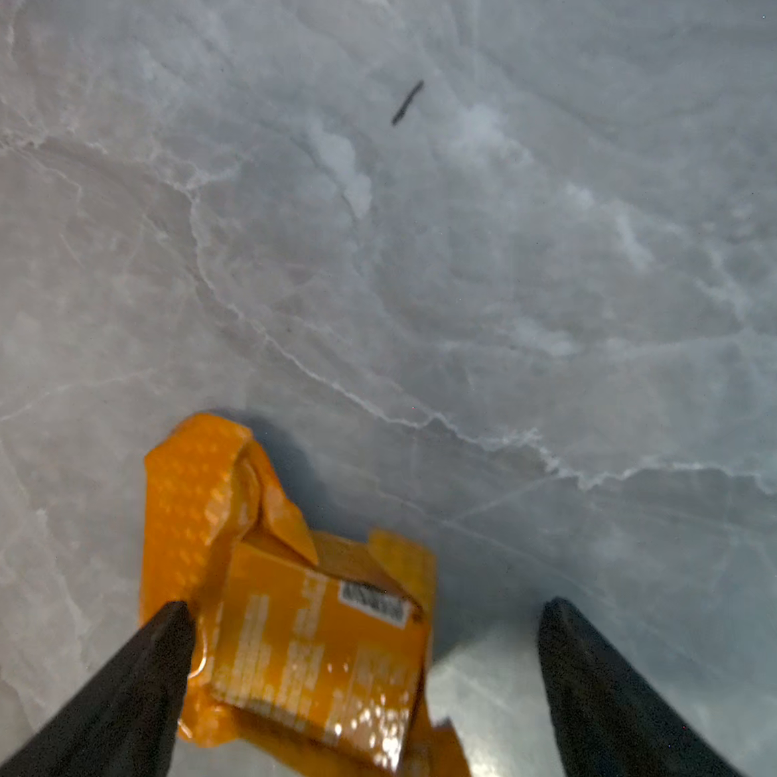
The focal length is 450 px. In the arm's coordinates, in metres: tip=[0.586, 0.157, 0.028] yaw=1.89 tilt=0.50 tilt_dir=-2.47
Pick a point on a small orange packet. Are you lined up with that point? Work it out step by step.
Small orange packet: at (310, 608)
Going straight down, the gripper lands at: (359, 623)
Offset right in the image ≈ -0.007 m
Offset up in the image ≈ 0.007 m
Image right, in the arm's axes = (cos(yaw), sin(yaw)) = (cos(1.89), sin(1.89)) = (-0.314, 0.949)
Image up, in the arm's axes = (-sin(yaw), cos(yaw)) = (-0.949, -0.314)
Move = offset right · image right + offset up · image up = -0.007 · (-0.314, 0.949) + 0.007 · (-0.949, -0.314) = (-0.004, -0.009) m
Goal = tip + move = (0.586, 0.157) + (-0.004, -0.009) = (0.582, 0.148) m
Distance to move = √((-0.004)² + (-0.009)²) = 0.010 m
Lined up (within 0.02 m)? 0.010 < 0.02, so yes
